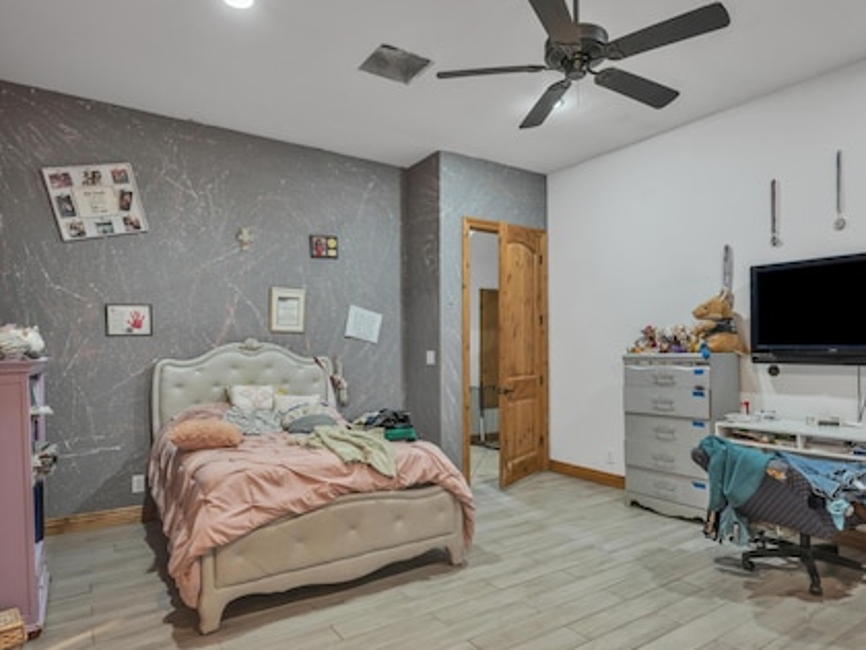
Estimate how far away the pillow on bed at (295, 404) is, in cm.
437.5
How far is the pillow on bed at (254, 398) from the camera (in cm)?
435.5
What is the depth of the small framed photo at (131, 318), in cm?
424.6
